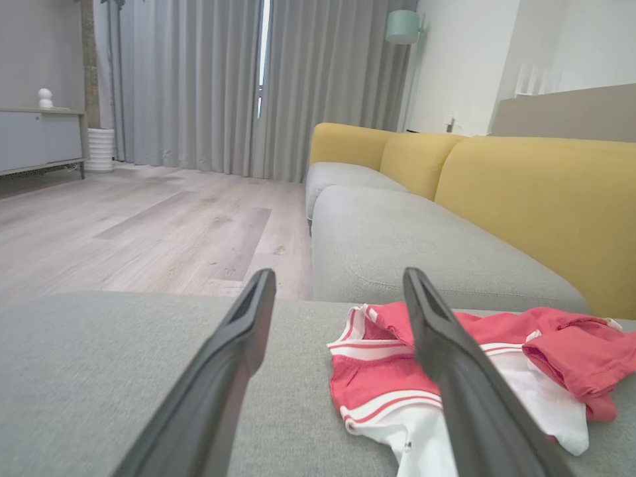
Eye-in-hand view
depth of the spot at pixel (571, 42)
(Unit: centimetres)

153.2

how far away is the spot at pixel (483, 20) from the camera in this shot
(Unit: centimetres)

191.4

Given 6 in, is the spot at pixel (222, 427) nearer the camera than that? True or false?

True.

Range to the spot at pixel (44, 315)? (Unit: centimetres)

35.0

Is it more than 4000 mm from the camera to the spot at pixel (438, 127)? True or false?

False.

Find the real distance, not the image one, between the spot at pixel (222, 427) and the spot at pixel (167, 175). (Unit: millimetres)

3351

